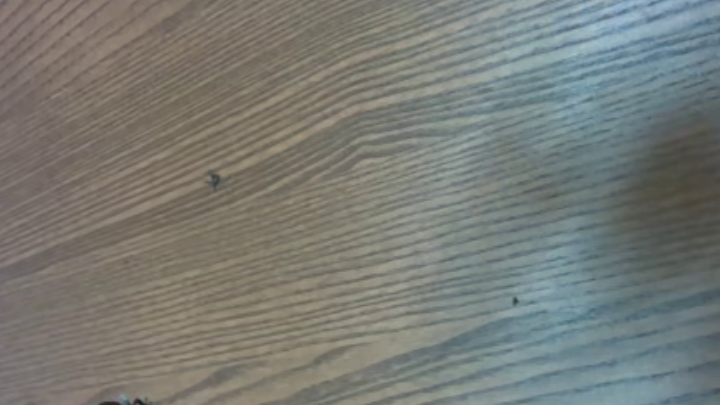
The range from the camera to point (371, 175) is 25.3 centimeters.
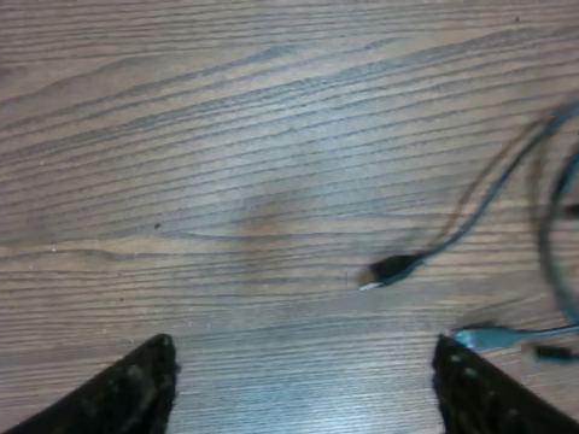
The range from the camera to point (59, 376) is 27.9 centimeters.
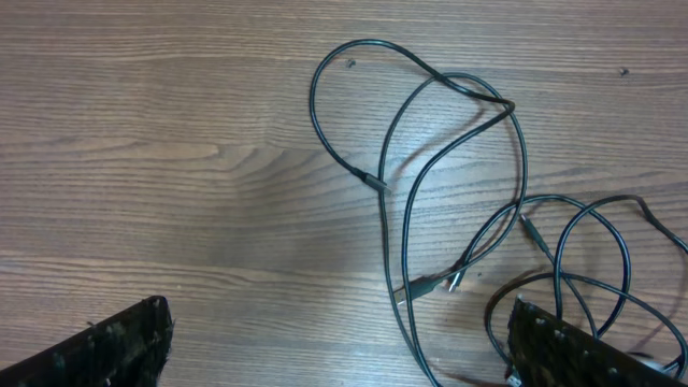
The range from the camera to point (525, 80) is 34.6 centimeters.
